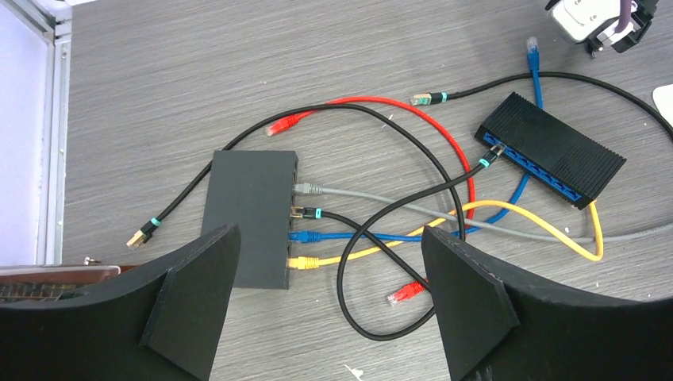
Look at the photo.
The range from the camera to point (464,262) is 10.2 cm.
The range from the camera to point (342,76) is 46.4 cm.
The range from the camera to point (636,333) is 4.7 cm.
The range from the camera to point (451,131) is 42.7 cm.
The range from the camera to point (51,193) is 45.5 cm.
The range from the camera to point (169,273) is 9.0 cm.
